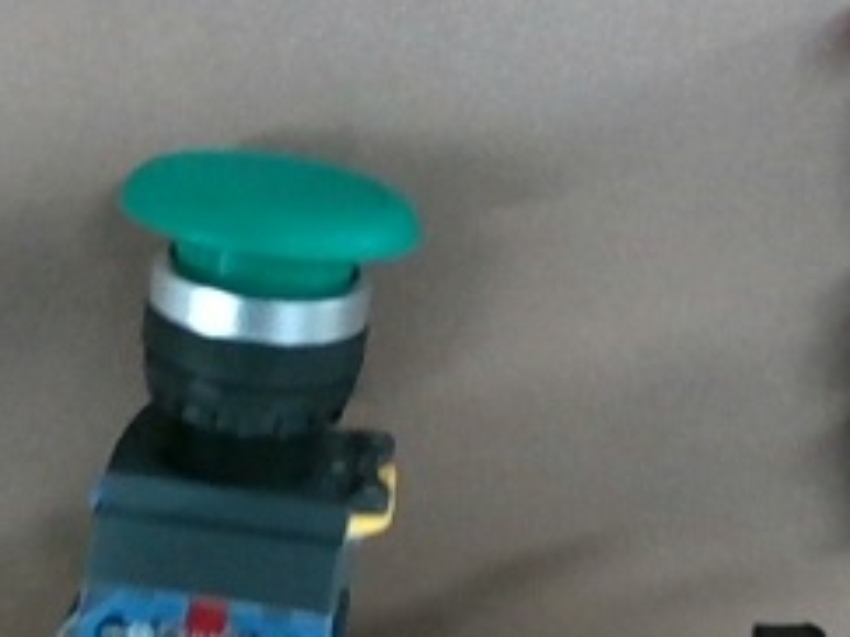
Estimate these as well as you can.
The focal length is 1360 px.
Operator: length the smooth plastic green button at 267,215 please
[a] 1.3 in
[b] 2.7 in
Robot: [a] 1.3 in
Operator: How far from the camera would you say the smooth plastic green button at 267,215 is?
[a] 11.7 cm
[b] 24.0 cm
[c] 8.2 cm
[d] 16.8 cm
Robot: [d] 16.8 cm
